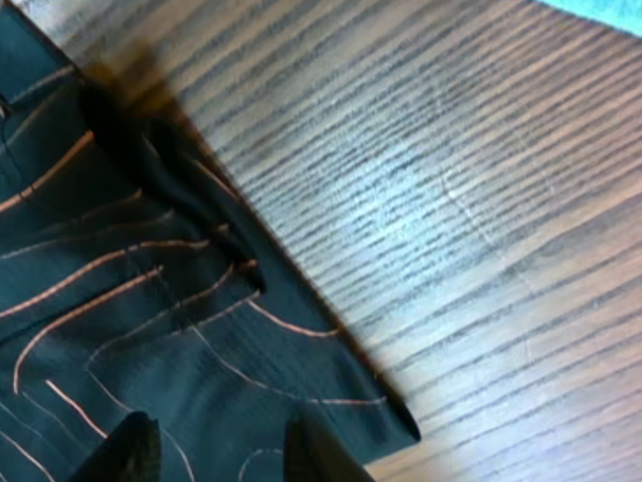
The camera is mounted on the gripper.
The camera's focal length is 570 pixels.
A string stretched from the spot at (408, 435) to the spot at (37, 342) would measure 11 cm.
Of the two, the spot at (408, 435) and the spot at (206, 229), the one nearest the camera is the spot at (206, 229).
The spot at (160, 215) sits 12 cm from the camera.
Seen from the camera, the spot at (336, 391) lies at a depth of 16 cm.
The spot at (37, 342) has a depth from the camera of 13 cm.
The photo places the spot at (347, 227) at a depth of 13 cm.
The segment joining the spot at (336, 391) and the spot at (160, 215) has a length of 7 cm.
